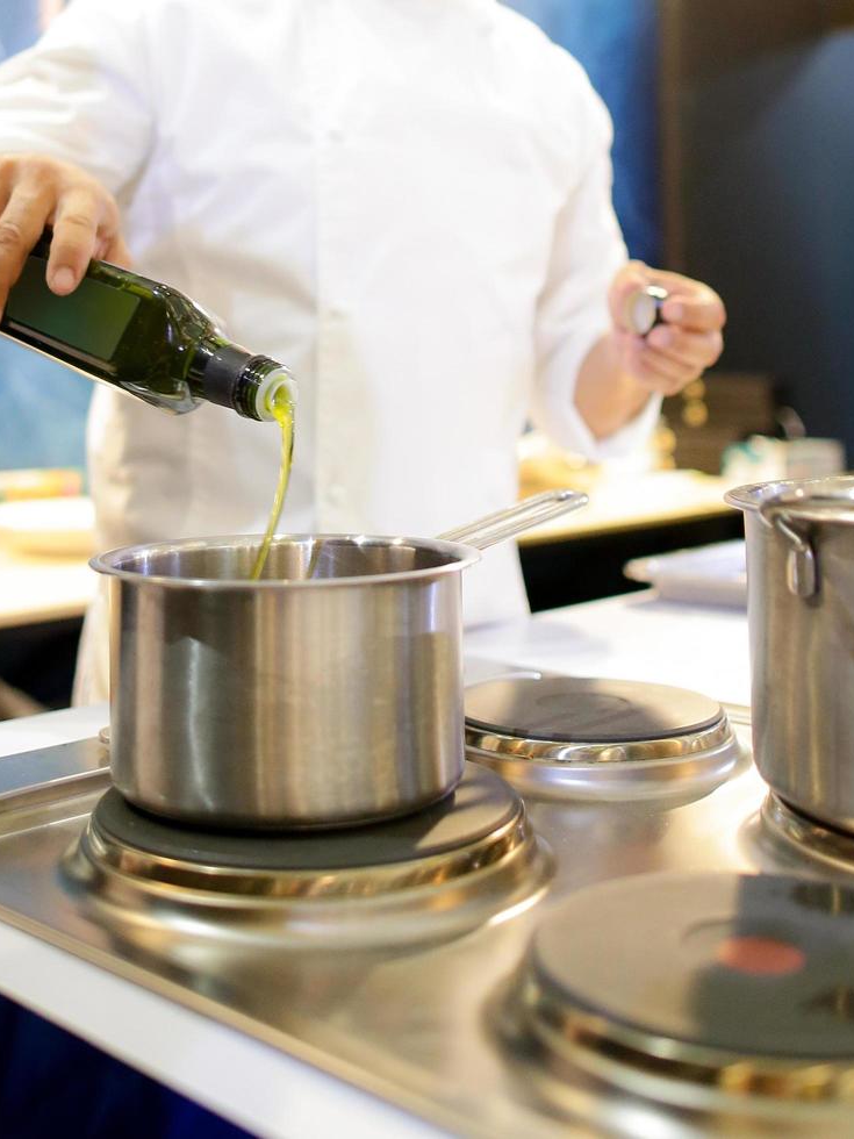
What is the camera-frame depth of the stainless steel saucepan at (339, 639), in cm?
60.3
